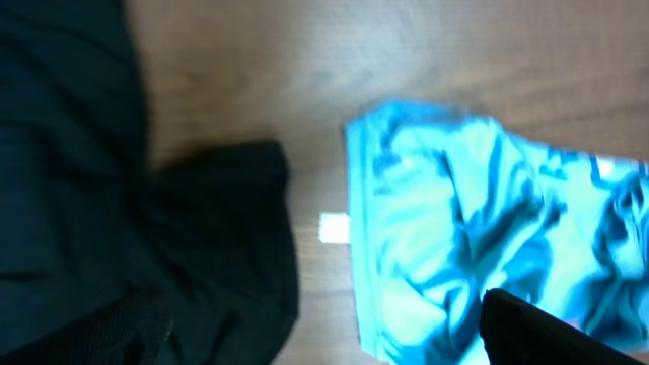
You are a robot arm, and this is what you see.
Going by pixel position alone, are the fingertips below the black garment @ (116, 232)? yes
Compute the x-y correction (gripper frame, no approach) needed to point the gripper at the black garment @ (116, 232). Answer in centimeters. left: 15.6 centimeters and down: 6.9 centimeters
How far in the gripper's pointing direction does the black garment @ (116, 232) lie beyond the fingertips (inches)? approx. 5.2 inches
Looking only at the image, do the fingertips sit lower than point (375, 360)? no
